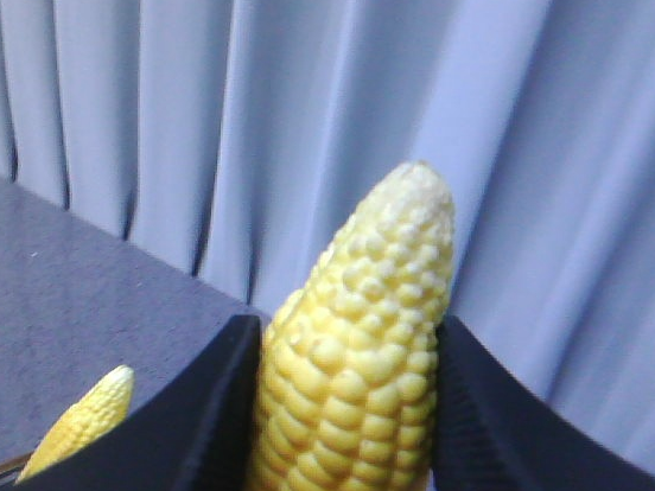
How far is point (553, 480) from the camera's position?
66 mm

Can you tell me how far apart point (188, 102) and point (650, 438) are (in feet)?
1.997

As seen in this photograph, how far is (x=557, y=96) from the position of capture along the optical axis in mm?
491

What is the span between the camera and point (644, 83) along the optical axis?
43.5 centimetres

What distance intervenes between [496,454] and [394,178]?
5.1cm

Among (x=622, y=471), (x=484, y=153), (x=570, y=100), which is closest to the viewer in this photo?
(x=622, y=471)

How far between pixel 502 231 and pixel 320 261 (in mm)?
494

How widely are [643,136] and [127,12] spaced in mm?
589

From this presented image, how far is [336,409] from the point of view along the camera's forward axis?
0.092 metres

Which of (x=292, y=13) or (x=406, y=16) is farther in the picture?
(x=292, y=13)

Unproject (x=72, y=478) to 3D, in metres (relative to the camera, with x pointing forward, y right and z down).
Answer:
(0.066, -0.027, 0.025)

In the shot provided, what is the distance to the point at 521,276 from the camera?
1.893 ft

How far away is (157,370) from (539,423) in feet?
2.085

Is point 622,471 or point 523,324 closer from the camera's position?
point 622,471

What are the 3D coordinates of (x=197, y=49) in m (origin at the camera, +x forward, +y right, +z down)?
(0.669, -0.149, -0.226)

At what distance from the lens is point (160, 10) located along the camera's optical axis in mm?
644

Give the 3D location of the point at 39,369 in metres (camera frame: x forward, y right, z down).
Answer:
(0.646, -0.305, 0.131)

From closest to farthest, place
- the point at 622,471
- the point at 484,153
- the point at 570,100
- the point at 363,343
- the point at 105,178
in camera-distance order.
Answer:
the point at 622,471 → the point at 363,343 → the point at 570,100 → the point at 484,153 → the point at 105,178

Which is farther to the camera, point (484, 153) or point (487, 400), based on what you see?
point (484, 153)

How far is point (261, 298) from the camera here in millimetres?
773

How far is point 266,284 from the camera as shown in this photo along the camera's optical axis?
0.763 metres

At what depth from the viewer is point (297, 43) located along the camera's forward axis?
0.607 meters

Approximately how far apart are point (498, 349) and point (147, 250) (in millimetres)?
499
